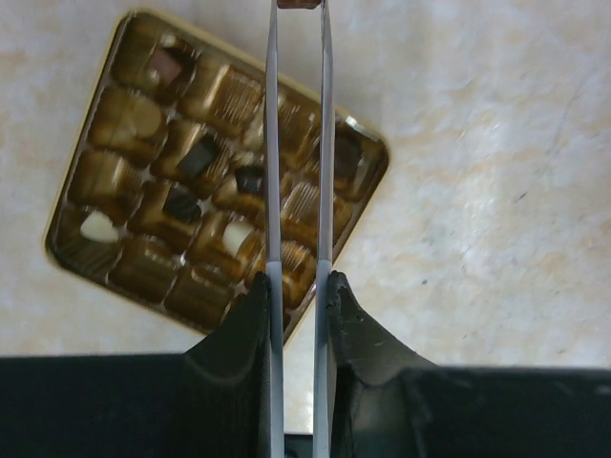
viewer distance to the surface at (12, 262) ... 0.341 m.
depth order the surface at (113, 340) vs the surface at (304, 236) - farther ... The surface at (113, 340).
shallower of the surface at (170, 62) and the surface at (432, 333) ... The surface at (170, 62).
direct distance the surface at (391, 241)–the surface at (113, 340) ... 0.255 m.
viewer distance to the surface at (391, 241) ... 0.325 m.
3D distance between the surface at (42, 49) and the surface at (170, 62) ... 0.118 m.
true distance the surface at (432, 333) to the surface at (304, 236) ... 0.144 m.
